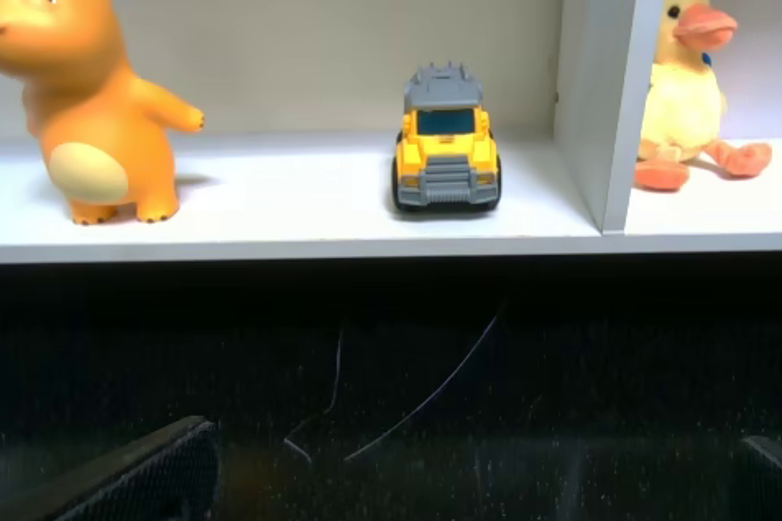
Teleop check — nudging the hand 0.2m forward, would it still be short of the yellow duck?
yes
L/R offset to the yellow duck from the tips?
0.133m right
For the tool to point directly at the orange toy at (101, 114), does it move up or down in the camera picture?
up
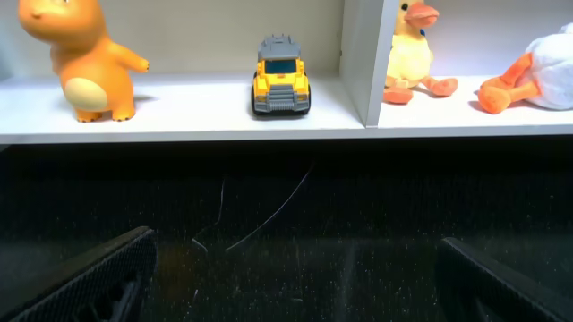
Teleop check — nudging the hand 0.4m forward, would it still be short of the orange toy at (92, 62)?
no
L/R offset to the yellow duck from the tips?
0.134m right
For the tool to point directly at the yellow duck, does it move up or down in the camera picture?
up
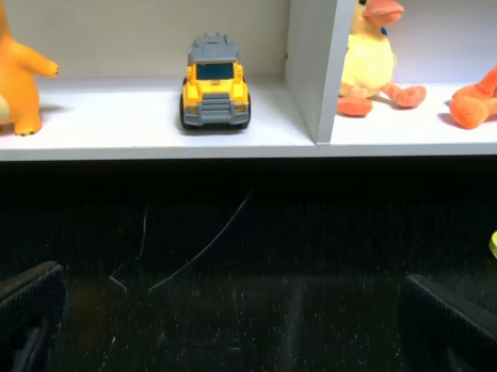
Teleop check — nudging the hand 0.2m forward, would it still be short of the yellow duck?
yes
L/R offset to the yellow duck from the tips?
0.134m right
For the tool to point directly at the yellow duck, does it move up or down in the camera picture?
up
